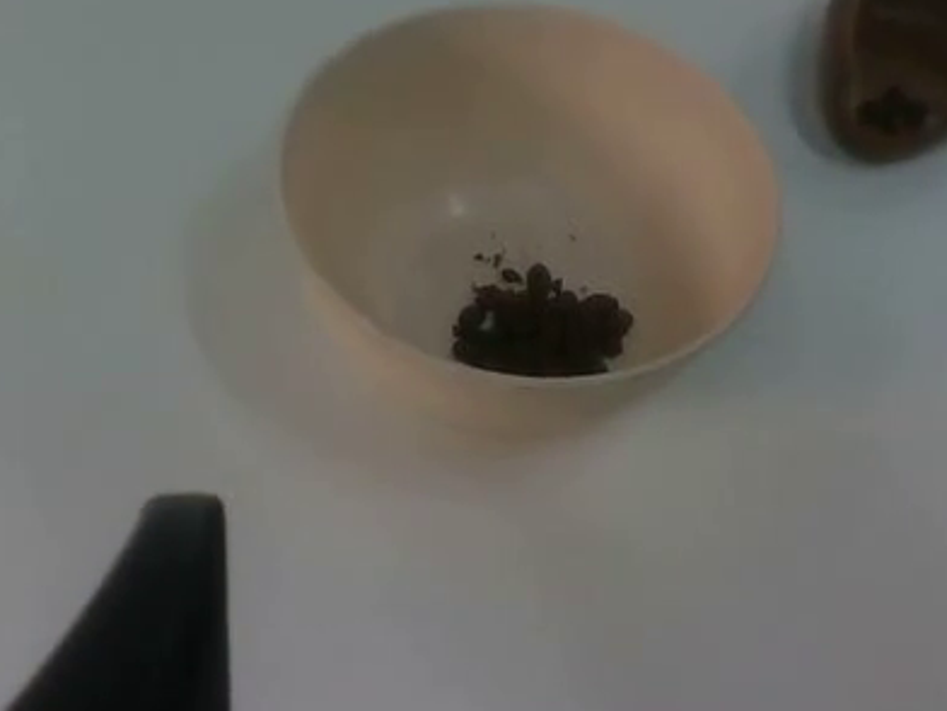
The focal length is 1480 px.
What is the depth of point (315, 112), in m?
0.45
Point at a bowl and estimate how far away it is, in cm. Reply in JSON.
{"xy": [467, 136], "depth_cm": 49.7}
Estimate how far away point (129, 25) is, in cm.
56.9
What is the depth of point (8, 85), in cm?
54.7
